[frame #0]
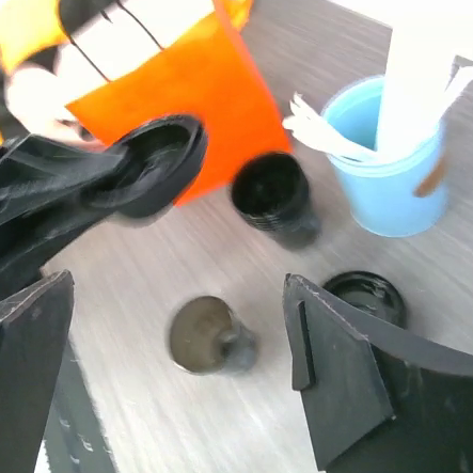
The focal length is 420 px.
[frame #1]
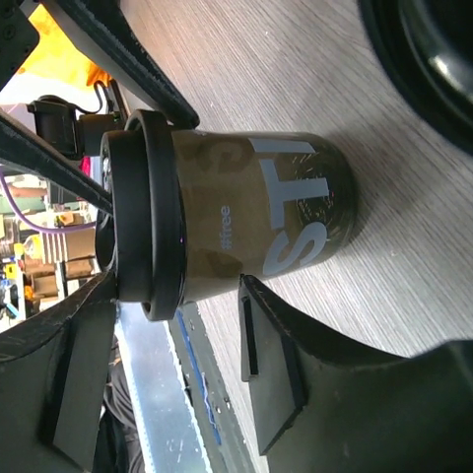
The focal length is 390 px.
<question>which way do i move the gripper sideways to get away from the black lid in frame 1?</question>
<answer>left</answer>
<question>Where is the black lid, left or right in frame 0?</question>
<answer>right</answer>
